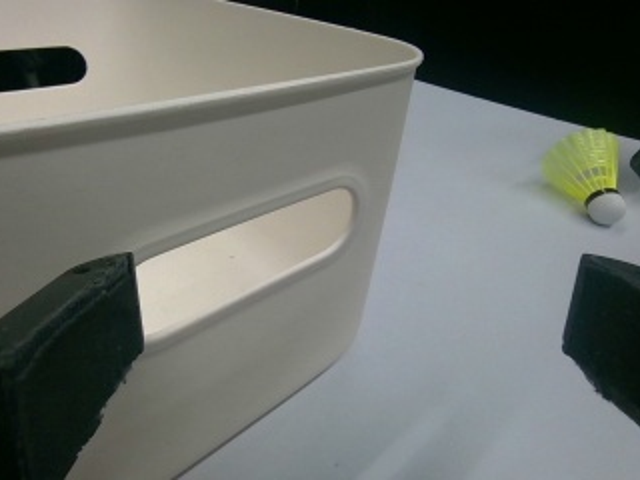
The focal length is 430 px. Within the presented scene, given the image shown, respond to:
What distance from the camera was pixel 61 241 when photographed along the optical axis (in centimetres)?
8.7

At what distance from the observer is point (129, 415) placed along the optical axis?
4.89 inches

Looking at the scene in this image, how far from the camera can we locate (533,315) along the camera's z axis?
0.264 m

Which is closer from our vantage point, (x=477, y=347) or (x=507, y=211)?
(x=477, y=347)

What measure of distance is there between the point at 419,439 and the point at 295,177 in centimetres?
13.3

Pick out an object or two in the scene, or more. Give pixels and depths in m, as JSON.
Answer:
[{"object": "bin", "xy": [191, 199], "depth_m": 0.105}, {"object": "shuttlecock", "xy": [589, 171], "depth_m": 0.378}]

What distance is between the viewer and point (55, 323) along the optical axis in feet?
0.189

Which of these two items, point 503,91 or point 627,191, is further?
point 503,91

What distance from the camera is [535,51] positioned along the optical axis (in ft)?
2.099

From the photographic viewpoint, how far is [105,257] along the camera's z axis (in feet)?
0.306

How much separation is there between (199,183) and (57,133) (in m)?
0.034

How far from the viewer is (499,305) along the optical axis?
0.269m

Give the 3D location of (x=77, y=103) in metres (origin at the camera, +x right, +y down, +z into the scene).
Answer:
(-0.171, -0.096, 0.299)

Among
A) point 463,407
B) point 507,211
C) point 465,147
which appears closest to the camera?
point 463,407

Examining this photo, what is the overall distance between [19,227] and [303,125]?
7.2 cm

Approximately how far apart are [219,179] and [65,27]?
254mm

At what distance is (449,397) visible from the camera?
210 millimetres

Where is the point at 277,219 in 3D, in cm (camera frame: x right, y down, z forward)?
(-2.6, -1.3, 26.3)
